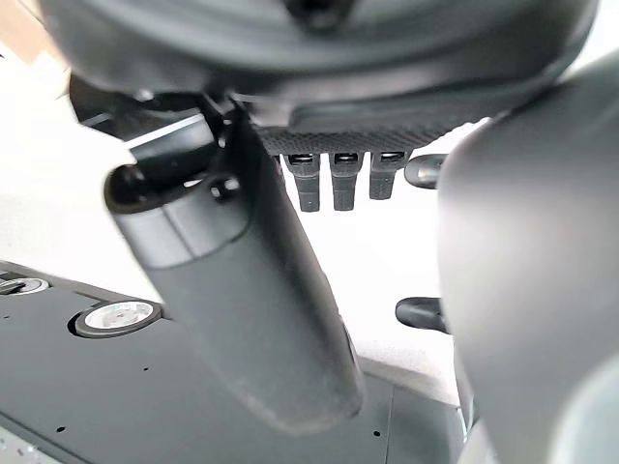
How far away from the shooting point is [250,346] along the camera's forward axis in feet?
0.23

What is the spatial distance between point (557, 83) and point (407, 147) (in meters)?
0.04

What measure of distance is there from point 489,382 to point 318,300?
0.166ft

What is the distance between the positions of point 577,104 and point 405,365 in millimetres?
622

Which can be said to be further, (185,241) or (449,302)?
(449,302)

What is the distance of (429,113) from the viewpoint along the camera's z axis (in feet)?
0.22

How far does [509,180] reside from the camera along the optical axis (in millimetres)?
72

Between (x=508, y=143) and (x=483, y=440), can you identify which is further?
(x=483, y=440)

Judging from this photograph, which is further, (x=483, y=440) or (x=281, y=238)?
(x=483, y=440)

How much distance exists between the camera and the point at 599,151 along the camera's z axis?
60mm

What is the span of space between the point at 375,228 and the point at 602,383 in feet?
1.71

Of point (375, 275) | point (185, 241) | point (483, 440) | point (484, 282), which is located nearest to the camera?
point (185, 241)

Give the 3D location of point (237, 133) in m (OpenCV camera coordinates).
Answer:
(-0.016, -0.023, 0.065)

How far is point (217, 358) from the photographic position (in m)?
0.07

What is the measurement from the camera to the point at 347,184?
0.18 metres

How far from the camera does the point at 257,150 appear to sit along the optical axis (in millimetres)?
68

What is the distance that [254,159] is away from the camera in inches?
2.58

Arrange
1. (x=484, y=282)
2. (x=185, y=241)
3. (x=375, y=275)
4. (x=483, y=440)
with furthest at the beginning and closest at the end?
(x=375, y=275), (x=483, y=440), (x=484, y=282), (x=185, y=241)

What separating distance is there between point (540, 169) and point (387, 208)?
1.651 ft

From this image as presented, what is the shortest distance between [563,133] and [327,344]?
0.257 feet

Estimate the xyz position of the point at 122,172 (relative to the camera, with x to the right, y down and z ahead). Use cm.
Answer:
(-3.9, -1.4, 6.1)

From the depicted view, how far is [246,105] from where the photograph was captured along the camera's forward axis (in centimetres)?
6.3

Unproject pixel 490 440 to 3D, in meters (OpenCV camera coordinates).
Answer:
(0.050, 0.055, 0.079)
